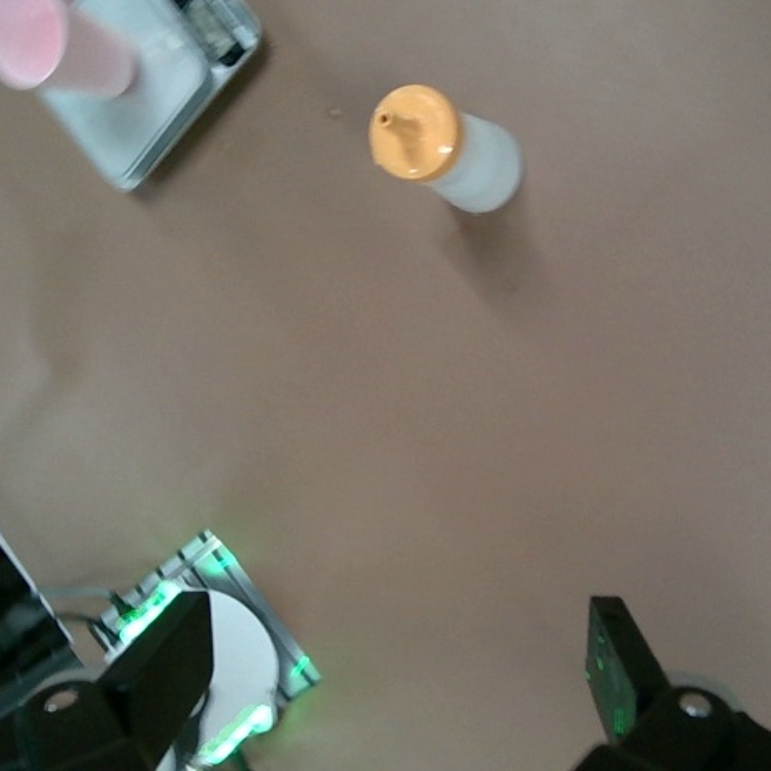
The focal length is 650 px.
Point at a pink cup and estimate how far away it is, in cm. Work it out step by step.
Location: (27, 37)
Opposite edges: (24, 91), (84, 11)
Apparent size = √((84 − 24)² + (91 − 11)²) = 100 px
Physical size ≈ 7.7 cm
Depth = focal length × physical size / apparent size = 650 × 7.7 / 100 = 50.0 cm
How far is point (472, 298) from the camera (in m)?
0.541
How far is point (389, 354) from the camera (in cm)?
57.2
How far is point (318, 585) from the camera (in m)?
0.638
